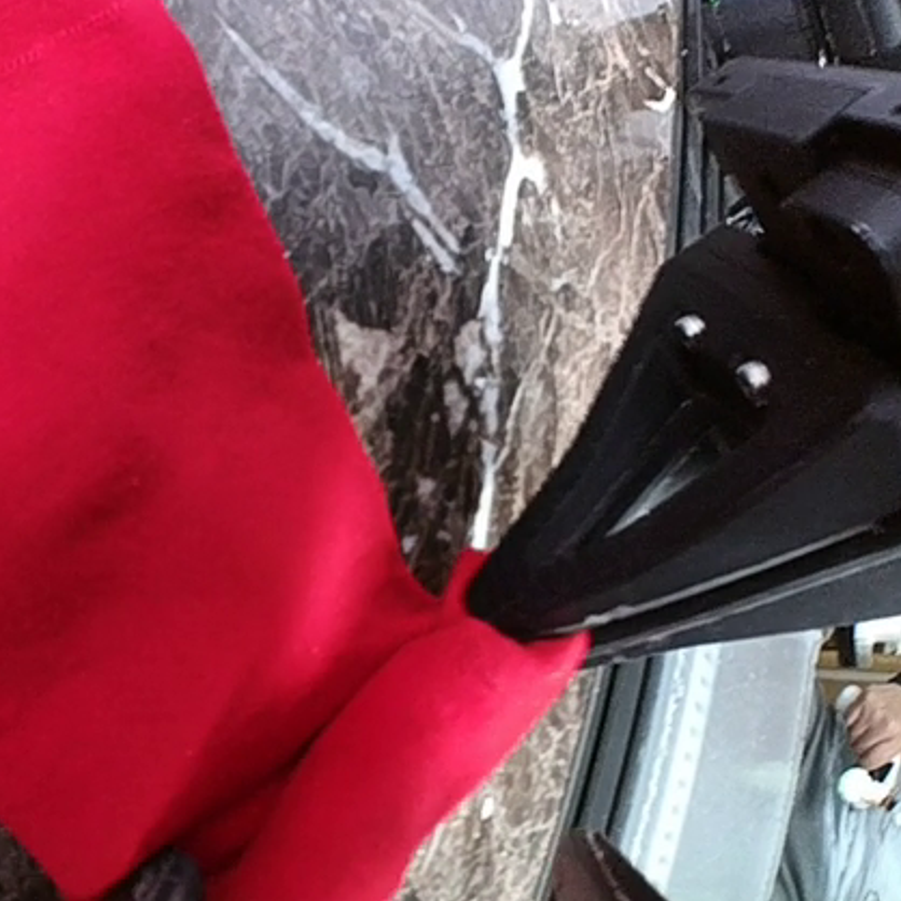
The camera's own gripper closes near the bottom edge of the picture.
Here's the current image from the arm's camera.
Prompt: camera to the thick roll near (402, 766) distance pls
Report lengths in inches. No need to be exact. Answer in a sentence.
Response: The z-distance from the camera to the thick roll is 4 inches.

